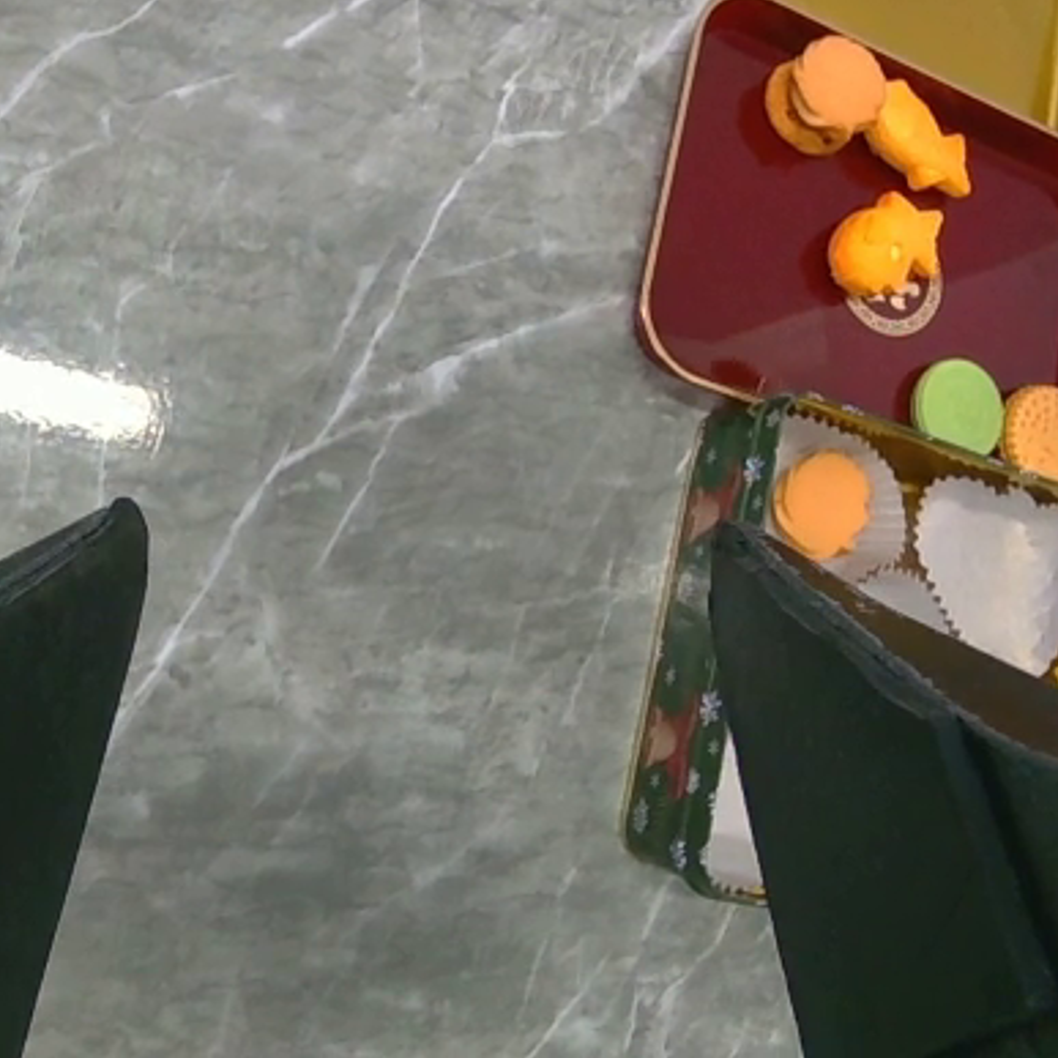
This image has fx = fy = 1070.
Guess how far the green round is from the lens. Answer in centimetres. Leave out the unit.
44

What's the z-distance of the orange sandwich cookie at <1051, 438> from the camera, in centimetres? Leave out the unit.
46

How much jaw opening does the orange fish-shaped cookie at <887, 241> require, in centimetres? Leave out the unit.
3

